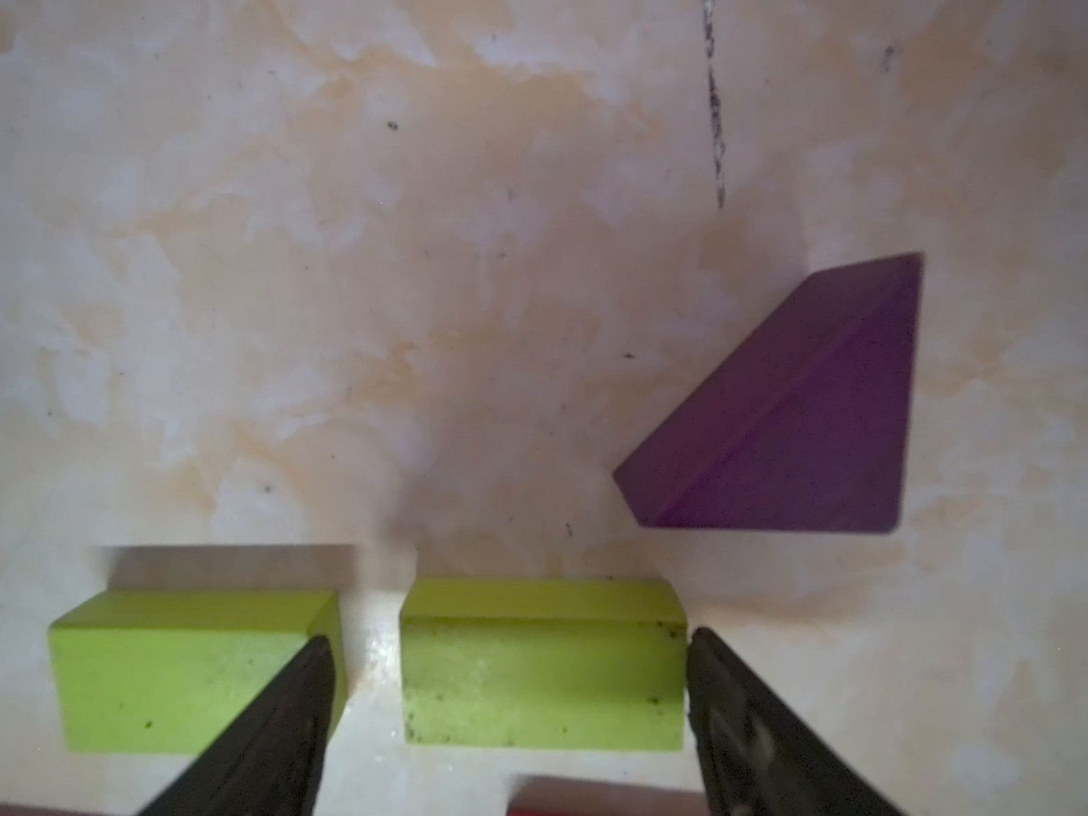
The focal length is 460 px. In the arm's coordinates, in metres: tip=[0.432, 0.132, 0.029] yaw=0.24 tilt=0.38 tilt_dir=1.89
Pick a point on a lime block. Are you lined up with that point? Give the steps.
Lime block: pixel (543, 678)
Going straight down, the gripper lands at: (504, 665)
Offset right in the image ≈ 0.009 m
Offset up in the image ≈ -0.002 m
Image right, in the arm's axes = (cos(yaw), sin(yaw)) = (cos(0.24), sin(0.24)) = (0.971, 0.238)
Image up, in the arm's axes = (-sin(yaw), cos(yaw)) = (-0.238, 0.971)
Move = offset right × image right + offset up × image up = 0.009 × (0.971, 0.238) + (-0.002) × (-0.238, 0.971) = (0.009, 0.000) m
New position = tip + move = (0.432, 0.132) + (0.009, 0.000) = (0.441, 0.132) m
Distance to move = √(0.009² + 0.000²) = 0.009 m
Lined up (within 0.02 m)? 0.009 < 0.02, so yes
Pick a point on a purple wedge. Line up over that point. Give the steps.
Purple wedge: pixel (794, 427)
Going straight down, the gripper lands at: (504, 665)
Offset right in the image ≈ 0.047 m
Offset up in the image ≈ 0.049 m
Image right, in the arm's axes = (cos(yaw), sin(yaw)) = (cos(0.24), sin(0.24)) = (0.971, 0.238)
Image up, in the arm's axes = (-sin(yaw), cos(yaw)) = (-0.238, 0.971)
Move = offset right × image right + offset up × image up = 0.047 × (0.971, 0.238) + 0.049 × (-0.238, 0.971) = (0.034, 0.059) m
New position = tip + move = (0.432, 0.132) + (0.034, 0.059) = (0.466, 0.191) m
Distance to move = √(0.034² + 0.059²) = 0.068 m
Already lined up (within 0.02 m)? 0.068 ≥ 0.02, so no
